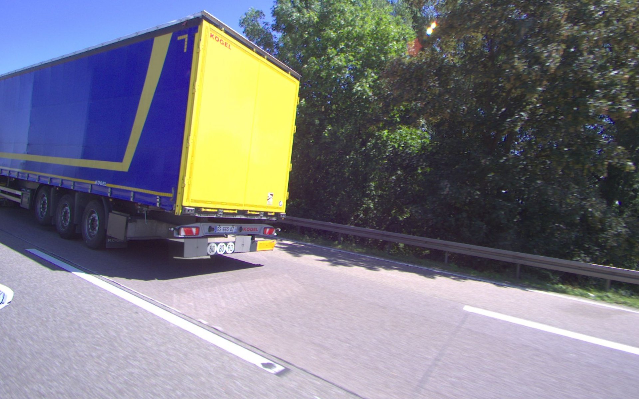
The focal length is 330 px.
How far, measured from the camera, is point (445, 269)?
9.71 m

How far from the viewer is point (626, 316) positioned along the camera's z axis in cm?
650

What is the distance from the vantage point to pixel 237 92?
452 centimetres

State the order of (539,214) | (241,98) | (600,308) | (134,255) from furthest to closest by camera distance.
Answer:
1. (539,214)
2. (600,308)
3. (134,255)
4. (241,98)

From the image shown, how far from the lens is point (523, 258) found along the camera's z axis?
30.2 feet

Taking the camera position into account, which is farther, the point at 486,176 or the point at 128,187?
the point at 486,176

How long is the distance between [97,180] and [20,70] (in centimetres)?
574

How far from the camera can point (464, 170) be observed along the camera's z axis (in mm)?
10925

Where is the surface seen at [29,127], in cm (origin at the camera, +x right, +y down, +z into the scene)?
(-769, -206, 867)

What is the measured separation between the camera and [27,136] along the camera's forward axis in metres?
8.67

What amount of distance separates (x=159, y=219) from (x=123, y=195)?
29.3 inches

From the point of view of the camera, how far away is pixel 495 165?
1245 centimetres

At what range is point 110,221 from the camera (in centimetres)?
623

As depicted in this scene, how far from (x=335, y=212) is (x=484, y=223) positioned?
6.02m

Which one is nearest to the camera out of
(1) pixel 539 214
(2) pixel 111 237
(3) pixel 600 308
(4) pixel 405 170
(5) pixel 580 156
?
(2) pixel 111 237

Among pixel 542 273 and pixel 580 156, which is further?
pixel 542 273

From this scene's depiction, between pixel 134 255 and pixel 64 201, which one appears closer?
pixel 134 255

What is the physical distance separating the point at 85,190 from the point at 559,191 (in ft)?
41.5

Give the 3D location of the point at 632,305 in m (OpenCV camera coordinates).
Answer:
(7.37, 2.20, 7.77)

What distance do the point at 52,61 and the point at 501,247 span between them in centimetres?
1321

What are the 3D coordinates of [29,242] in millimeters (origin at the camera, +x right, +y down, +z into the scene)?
(-5868, 653, 6605)

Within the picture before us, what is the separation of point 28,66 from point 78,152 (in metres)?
3.91

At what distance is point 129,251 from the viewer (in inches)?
236
